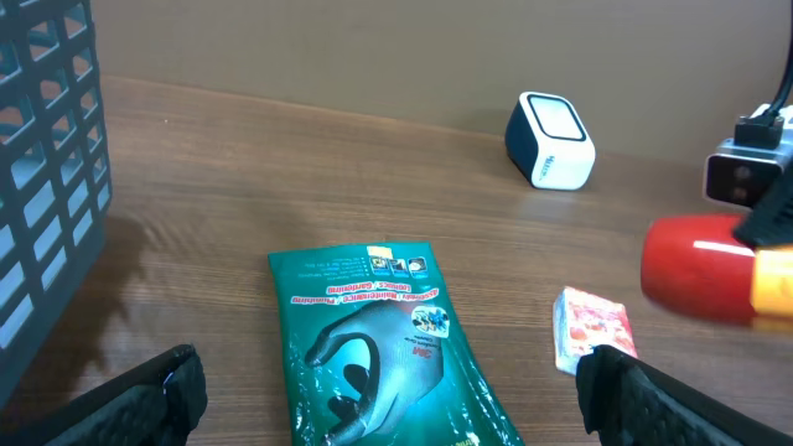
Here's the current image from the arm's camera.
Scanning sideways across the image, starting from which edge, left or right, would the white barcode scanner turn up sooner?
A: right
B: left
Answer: A
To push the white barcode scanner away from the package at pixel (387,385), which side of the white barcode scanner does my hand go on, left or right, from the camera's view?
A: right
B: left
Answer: B
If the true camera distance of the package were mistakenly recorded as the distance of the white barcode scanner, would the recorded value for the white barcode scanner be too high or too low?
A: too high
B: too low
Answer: B
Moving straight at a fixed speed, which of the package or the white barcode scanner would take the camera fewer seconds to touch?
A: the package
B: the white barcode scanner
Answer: A
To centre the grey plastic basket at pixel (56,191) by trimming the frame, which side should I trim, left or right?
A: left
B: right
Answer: B
